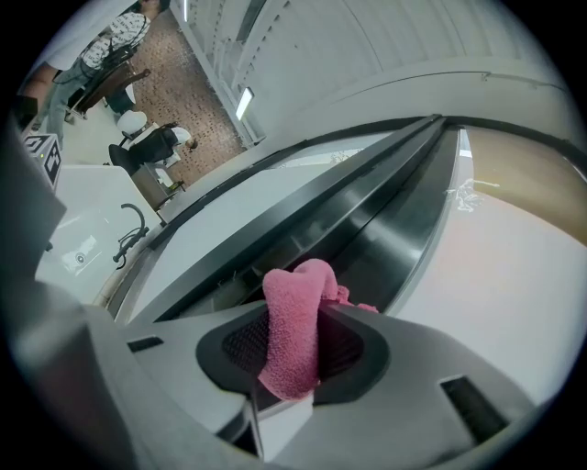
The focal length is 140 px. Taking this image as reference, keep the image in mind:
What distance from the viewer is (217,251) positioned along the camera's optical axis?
0.154m

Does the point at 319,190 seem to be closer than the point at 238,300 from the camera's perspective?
No

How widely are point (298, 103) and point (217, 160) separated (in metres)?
2.287

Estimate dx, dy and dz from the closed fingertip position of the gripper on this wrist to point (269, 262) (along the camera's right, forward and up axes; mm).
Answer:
(-17, 18, 25)

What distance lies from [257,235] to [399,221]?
16.1 centimetres

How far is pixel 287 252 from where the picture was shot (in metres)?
0.125

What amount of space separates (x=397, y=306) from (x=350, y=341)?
58 millimetres

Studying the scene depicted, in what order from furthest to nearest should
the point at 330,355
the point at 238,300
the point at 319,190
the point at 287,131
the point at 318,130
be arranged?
the point at 287,131
the point at 318,130
the point at 319,190
the point at 238,300
the point at 330,355

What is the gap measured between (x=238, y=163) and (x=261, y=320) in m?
2.441

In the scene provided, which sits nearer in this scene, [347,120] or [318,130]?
[347,120]

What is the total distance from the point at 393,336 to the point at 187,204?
256.3 centimetres

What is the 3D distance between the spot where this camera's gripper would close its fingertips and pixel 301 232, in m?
0.062

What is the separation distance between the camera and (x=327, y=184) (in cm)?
17.4

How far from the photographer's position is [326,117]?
115.4cm

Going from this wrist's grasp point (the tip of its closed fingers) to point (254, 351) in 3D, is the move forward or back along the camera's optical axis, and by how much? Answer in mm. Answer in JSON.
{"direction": "back", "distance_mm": 39}

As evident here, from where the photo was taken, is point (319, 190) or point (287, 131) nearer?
point (319, 190)

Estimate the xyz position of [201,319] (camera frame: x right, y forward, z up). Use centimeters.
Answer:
(-4.9, 5.7, -4.6)

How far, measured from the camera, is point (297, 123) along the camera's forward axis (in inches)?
59.89

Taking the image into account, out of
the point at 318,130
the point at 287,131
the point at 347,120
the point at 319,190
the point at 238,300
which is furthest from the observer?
the point at 287,131

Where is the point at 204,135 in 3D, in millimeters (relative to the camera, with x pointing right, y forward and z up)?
(-2001, 2376, 2139)

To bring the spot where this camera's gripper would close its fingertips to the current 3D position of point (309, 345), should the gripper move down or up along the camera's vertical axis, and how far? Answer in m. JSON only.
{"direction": "down", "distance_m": 0.025}

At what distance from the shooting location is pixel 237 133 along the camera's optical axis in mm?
2668

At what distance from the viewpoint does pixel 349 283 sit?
114 millimetres

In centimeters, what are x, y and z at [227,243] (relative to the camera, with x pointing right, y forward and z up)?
(-8.4, 15.9, -1.4)

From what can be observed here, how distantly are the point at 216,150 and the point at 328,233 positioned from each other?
3588 millimetres

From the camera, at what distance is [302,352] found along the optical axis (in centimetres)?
7.7

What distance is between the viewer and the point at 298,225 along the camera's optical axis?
14.8 centimetres
